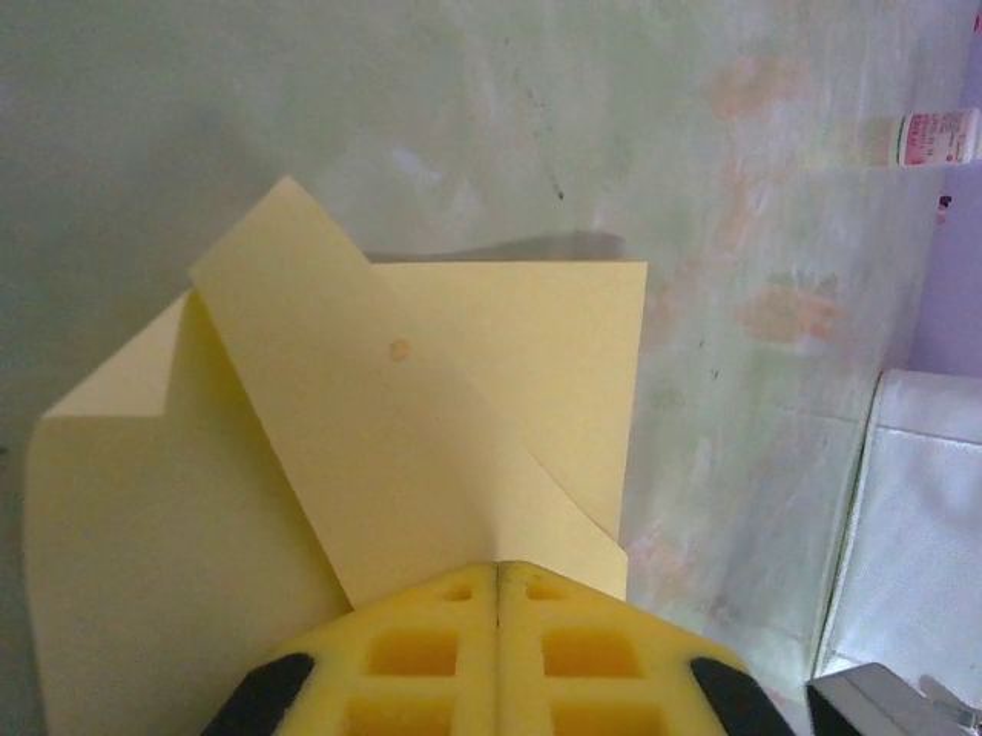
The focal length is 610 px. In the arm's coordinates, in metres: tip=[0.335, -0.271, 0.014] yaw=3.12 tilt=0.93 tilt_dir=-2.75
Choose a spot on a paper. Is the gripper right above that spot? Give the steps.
Paper: pixel (415, 445)
Where the gripper would land: (497, 555)
Gap right in the picture ≈ -0.016 m
Gap up in the picture ≈ 0.023 m
Picture right, in the arm's axes = (cos(yaw), sin(yaw)) = (cos(3.12), sin(3.12)) = (-1.000, 0.022)
Picture up, in the arm's axes = (-sin(yaw), cos(yaw)) = (-0.022, -1.000)
Move = gap right × picture right + gap up × picture up = -0.016 × (-1.000, 0.022) + 0.023 × (-0.022, -1.000) = (0.015, -0.023) m
New position = tip + move = (0.335, -0.271) + (0.015, -0.023) = (0.350, -0.294) m
Length of the move = √(0.015² + (-0.023)²) = 0.027 m
Lined up (within 0.02 m)? 0.027 ≥ 0.02, so no
